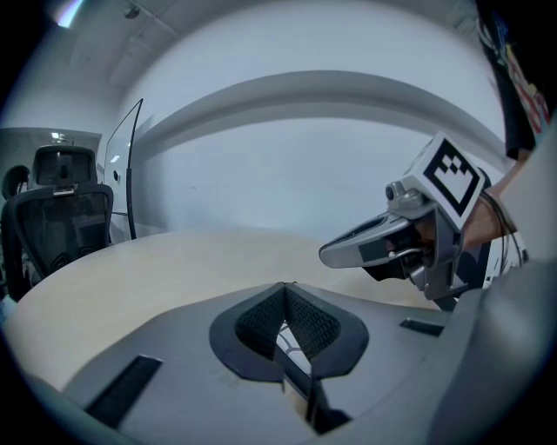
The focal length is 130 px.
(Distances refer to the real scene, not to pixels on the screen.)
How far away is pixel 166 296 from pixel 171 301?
1.9 cm

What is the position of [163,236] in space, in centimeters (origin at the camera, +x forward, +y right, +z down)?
(49.7, -55.0, 7.1)

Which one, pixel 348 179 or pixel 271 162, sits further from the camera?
pixel 271 162

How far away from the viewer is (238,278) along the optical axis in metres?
0.27

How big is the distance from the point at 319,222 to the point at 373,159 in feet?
1.34

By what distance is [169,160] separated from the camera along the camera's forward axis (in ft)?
2.68

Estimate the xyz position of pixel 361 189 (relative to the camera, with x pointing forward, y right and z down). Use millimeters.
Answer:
(553, 382, -150)

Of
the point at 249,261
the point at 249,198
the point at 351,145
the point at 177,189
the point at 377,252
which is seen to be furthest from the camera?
the point at 177,189

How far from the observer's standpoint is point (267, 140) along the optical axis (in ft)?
2.04

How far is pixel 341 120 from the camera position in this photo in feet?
1.71

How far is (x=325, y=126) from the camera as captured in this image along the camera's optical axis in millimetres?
546

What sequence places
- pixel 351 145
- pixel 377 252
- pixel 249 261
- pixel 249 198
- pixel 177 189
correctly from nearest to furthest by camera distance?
pixel 377 252 → pixel 249 261 → pixel 351 145 → pixel 249 198 → pixel 177 189

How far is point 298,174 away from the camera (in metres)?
0.62

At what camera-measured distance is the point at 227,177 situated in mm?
711

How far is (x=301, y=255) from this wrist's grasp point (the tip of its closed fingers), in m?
0.29

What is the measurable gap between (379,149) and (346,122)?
0.21 meters

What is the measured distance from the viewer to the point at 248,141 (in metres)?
0.65

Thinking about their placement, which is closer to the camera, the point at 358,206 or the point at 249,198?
the point at 358,206

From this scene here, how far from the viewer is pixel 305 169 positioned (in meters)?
0.60

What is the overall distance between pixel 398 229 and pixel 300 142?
631mm

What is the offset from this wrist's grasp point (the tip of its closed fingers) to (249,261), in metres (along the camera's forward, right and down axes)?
(0.238, -0.093, 0.055)

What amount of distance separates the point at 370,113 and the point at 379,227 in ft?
2.46

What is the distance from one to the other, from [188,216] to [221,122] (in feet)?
2.23

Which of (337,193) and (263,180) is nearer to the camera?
(337,193)

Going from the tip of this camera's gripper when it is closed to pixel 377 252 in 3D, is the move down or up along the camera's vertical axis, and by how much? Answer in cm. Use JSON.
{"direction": "up", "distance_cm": 2.4}

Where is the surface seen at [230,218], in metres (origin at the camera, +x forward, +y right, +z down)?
(0.748, -0.296, -0.019)

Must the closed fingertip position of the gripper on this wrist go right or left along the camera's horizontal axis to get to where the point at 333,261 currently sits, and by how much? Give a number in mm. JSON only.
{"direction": "right", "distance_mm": 53}
